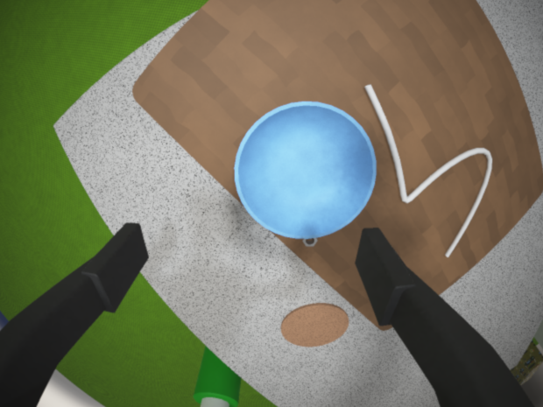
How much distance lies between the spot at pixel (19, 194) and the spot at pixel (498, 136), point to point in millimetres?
2187mm

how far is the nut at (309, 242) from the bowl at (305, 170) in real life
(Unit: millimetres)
74mm

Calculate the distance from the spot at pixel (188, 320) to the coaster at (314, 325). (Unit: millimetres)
167mm

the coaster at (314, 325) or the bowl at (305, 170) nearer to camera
The bowl

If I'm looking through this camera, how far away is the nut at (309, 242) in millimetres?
246mm

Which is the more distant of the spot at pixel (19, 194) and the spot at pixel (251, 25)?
The spot at pixel (19, 194)

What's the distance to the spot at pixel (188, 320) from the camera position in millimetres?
305mm

